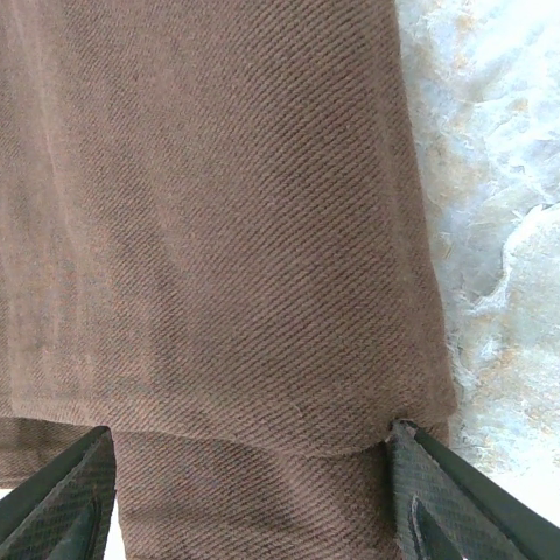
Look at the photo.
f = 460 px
### Determine whether the gripper is lined up with the pants seen at (156, 209) to a tolerance of 1.3 inches. Write 1 for yes and 0 for no.
0

### Along the gripper's pointing direction, would the pants seen at (156, 209) lie beyond a 4 inches advance? Write 1 for yes and 0 for no.
0

